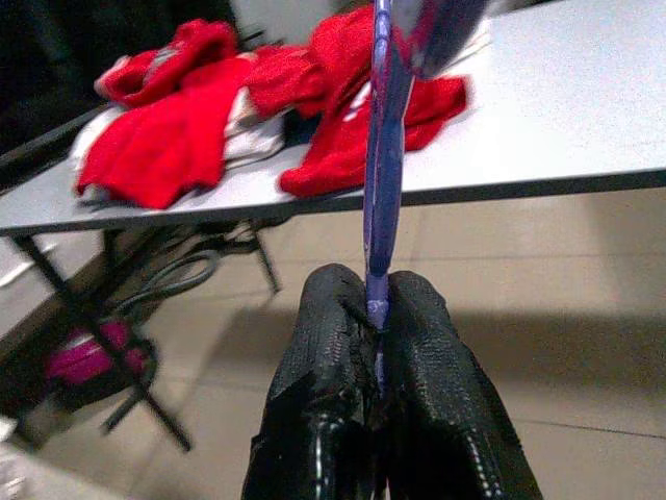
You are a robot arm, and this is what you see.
[request] The surface at (208, 46) from the surface at (177, 58), distance? Give it in cm. Tell me briefly.
[reply] Around 5.0 cm.
[request] For this image, determine the depth of the surface at (208, 46). Give it in cm. Tell me briefly.
[reply] 61.6 cm, roughly.
[request] Looking at this photo, is the surface at (177, 58) or the surface at (318, 149) farther from where the picture was taken? Tell me briefly.
[reply] Farther: the surface at (177, 58)
[request] Which one is deeper in the image, the surface at (222, 93) or the surface at (308, 288)? Tell me briefly.
[reply] The surface at (222, 93) is further away.
